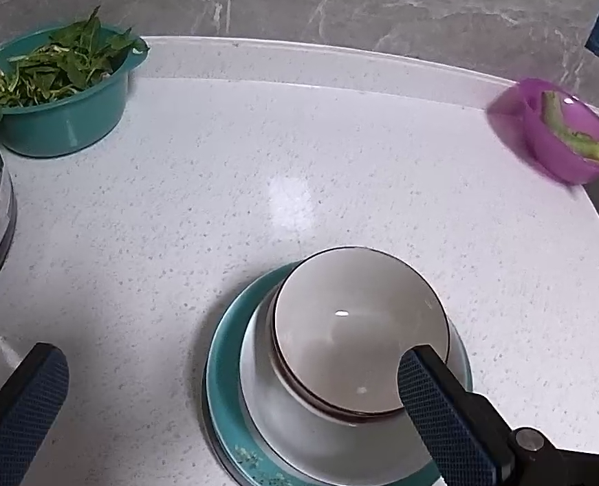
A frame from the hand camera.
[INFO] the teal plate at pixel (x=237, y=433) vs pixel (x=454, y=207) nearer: The teal plate at pixel (x=237, y=433).
